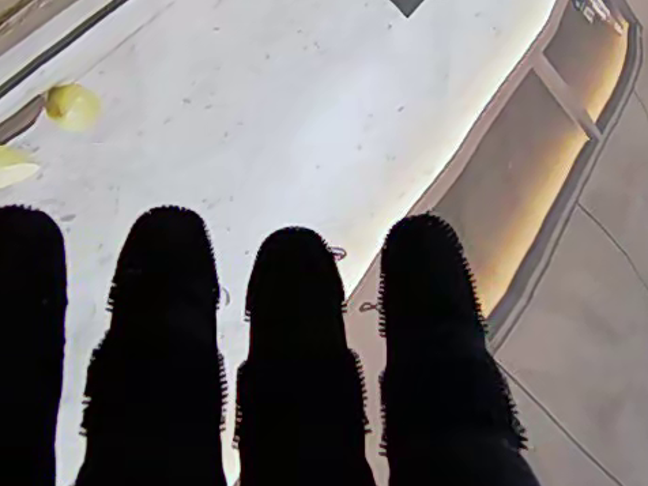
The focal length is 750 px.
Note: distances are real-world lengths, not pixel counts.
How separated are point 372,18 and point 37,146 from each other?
34.9 cm

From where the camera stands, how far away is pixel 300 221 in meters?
0.63

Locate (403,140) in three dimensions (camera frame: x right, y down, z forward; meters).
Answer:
(0.075, -0.097, 0.698)

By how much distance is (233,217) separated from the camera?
60.9 cm

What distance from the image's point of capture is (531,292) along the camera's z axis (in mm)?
751

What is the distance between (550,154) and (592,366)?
0.758 feet

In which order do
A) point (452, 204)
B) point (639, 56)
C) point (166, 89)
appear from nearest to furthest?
1. point (166, 89)
2. point (452, 204)
3. point (639, 56)

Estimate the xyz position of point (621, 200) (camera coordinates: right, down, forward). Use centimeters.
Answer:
(34.7, -5.0, 86.8)

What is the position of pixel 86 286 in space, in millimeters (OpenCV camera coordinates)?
(-174, 31, 546)

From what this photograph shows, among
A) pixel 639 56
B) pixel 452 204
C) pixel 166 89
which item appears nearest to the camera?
pixel 166 89

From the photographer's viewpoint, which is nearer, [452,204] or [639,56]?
[452,204]

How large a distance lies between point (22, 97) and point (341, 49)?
0.961 ft

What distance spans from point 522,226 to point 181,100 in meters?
0.37

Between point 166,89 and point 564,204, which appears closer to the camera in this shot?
point 166,89

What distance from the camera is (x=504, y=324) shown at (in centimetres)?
72.1

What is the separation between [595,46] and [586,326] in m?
0.37

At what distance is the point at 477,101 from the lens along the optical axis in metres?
0.75

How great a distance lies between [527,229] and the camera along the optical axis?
771 millimetres

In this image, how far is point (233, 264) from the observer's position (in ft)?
1.96

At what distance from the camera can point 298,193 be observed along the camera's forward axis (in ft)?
2.09

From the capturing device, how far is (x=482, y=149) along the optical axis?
0.76m

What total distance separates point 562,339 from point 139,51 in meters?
0.49
